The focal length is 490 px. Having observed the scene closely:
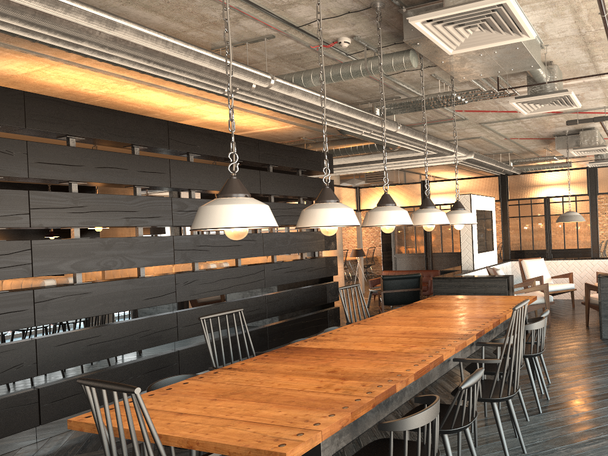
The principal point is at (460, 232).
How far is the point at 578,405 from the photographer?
13.5ft

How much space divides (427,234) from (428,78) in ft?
23.2

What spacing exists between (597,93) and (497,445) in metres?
4.36

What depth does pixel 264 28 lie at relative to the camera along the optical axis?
12.3 ft

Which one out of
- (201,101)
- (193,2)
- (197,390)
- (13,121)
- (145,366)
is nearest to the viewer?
(197,390)

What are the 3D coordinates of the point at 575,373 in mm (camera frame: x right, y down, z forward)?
(1166, 1423, 5013)

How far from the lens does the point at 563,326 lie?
290 inches

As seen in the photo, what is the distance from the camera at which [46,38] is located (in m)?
2.87

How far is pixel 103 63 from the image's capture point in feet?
14.1

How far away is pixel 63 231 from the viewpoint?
9245mm

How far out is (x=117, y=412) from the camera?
173cm

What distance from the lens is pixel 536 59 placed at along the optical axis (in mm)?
4054

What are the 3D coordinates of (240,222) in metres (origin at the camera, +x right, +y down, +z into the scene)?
(-0.91, -0.04, 2.05)

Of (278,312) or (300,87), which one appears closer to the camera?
(300,87)

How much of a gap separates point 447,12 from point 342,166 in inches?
242

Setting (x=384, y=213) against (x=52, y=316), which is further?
(x=52, y=316)

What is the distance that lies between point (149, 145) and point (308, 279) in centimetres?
272

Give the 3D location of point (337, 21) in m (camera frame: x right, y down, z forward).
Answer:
(-0.92, -1.57, 3.67)

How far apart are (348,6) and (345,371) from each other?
247cm

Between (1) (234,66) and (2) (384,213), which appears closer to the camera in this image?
(2) (384,213)

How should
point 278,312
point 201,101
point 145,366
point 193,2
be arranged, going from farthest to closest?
point 278,312
point 201,101
point 145,366
point 193,2

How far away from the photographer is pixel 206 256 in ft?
17.5

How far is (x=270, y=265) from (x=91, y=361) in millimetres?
2239
